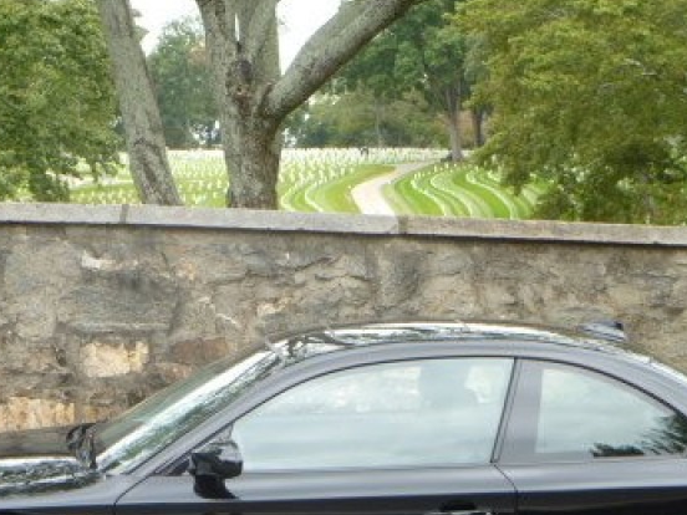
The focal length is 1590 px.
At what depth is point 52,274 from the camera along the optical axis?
8076 mm

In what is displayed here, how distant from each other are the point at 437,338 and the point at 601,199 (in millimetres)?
31859

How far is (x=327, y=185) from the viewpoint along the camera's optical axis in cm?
7749

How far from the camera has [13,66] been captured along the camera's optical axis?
1722 inches

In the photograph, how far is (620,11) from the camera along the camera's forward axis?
29584 mm

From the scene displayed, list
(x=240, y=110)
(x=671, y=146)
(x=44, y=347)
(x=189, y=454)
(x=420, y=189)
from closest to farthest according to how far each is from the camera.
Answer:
(x=189, y=454)
(x=44, y=347)
(x=240, y=110)
(x=671, y=146)
(x=420, y=189)

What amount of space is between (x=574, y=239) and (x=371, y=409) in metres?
3.36

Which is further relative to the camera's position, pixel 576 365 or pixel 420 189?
pixel 420 189

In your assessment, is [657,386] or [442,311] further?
[442,311]

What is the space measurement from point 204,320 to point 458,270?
1363 mm

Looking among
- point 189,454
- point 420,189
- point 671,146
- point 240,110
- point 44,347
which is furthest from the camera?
point 420,189

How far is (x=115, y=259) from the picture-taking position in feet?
26.7

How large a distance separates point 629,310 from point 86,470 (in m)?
4.00

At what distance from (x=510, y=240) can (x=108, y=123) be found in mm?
41459

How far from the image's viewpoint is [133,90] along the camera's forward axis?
15926 mm

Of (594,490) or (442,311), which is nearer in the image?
(594,490)

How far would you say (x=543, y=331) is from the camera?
5733mm

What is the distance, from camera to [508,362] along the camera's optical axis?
5.39 meters

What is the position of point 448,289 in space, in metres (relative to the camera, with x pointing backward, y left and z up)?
(-8.36, -0.55, -0.17)

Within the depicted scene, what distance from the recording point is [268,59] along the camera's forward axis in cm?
1636

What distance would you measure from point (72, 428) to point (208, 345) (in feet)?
6.71

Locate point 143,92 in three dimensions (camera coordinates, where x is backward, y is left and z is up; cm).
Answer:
(-1593, 200, 164)

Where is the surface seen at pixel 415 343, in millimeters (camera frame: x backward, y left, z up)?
(-5456, -246, -298)
